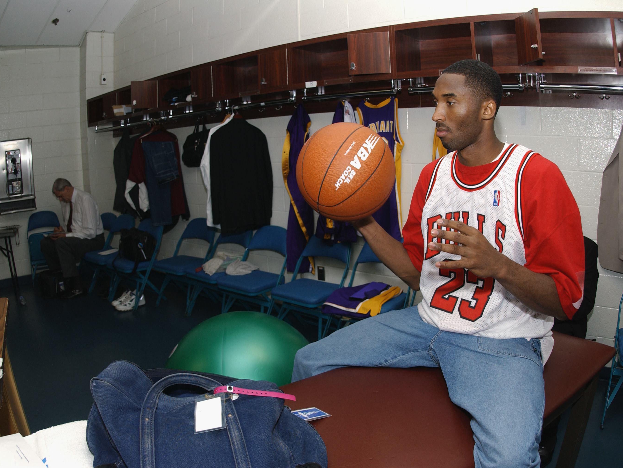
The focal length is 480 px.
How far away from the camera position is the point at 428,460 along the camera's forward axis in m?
1.17

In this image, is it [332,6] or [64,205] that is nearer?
[332,6]

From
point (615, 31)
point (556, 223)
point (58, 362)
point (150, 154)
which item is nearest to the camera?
point (556, 223)

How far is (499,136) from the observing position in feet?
9.98

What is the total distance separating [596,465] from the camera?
2170 millimetres

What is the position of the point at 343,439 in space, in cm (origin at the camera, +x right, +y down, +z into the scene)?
(9, 54, 126)

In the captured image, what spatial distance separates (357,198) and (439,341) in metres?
0.56

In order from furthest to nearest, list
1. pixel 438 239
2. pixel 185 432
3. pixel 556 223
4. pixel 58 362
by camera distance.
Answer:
pixel 58 362 → pixel 438 239 → pixel 556 223 → pixel 185 432

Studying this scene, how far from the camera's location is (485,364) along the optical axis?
4.64ft

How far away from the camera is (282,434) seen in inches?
44.4

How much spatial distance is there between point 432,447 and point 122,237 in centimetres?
427

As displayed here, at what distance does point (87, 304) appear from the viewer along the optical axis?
499cm

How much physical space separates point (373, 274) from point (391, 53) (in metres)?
1.62

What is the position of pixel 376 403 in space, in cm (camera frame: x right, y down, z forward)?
(19, 50, 143)

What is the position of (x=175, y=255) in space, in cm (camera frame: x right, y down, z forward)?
(-139, 22, 488)

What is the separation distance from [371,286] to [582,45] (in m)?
1.94

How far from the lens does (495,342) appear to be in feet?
4.85

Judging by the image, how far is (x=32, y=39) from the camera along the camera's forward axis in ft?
18.7

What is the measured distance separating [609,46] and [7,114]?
6383mm

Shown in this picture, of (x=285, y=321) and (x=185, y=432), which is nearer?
(x=185, y=432)

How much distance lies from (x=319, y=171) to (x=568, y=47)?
2021 millimetres

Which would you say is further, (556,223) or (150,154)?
(150,154)

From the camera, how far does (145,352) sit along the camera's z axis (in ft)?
11.7
